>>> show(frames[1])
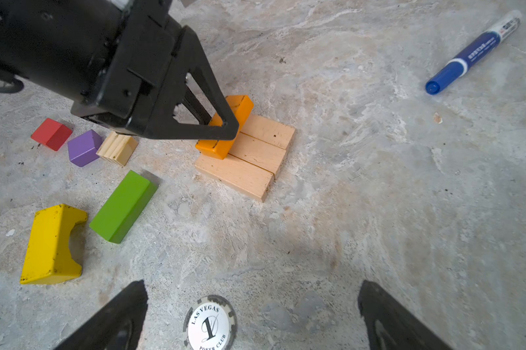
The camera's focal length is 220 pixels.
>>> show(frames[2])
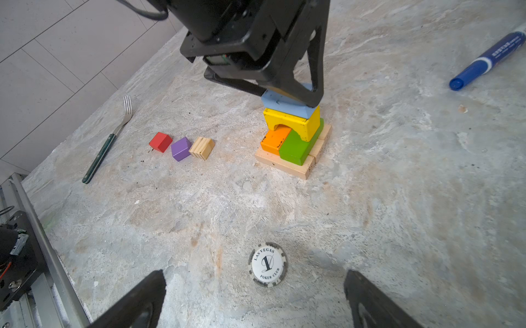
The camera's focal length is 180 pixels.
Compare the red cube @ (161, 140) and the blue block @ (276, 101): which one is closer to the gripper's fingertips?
The blue block.
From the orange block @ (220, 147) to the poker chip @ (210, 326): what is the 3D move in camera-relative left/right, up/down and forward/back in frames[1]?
0 inches to the left, 5 inches down and 1 inch back.
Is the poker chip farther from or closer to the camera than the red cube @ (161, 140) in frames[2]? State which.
Closer.
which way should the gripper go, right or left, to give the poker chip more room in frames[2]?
Left.
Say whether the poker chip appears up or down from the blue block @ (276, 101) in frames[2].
Down.
